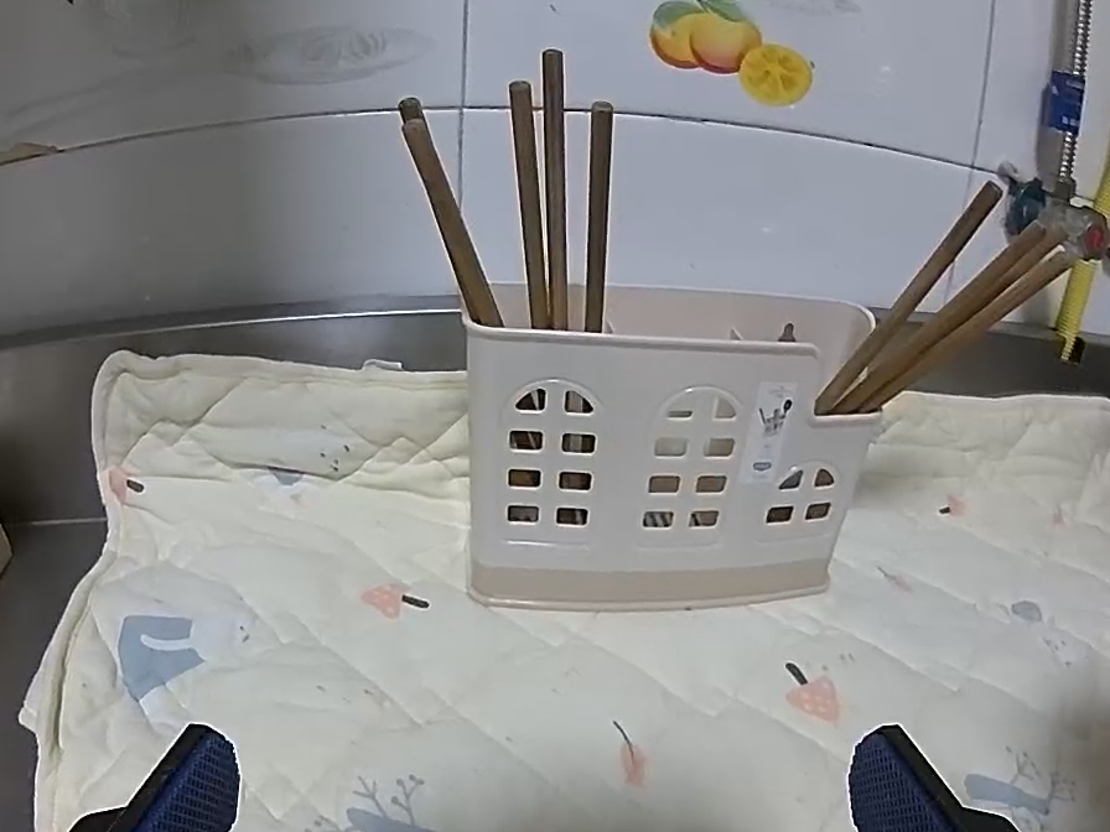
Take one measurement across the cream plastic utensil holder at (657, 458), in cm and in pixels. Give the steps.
Physical size ≈ 15.6 cm
Opposite edges: (673, 290), (673, 607)
Apparent size = 607 - 290 = 317 px
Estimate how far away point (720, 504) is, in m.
0.349
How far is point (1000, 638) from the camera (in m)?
0.363
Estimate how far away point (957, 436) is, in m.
0.478
